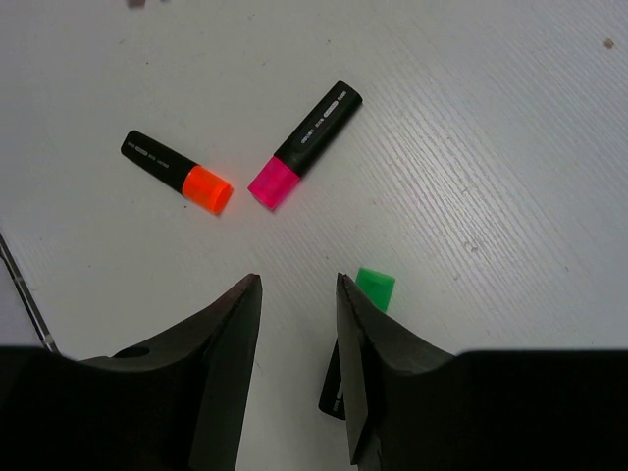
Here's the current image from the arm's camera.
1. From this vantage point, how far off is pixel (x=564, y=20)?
25.4 cm
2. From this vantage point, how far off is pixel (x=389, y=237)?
27.4 cm
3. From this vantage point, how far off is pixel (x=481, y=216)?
26.0 cm
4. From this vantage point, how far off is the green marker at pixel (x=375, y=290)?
26.2 cm
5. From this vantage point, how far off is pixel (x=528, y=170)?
25.4 cm
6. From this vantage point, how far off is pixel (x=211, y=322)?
9.6 cm
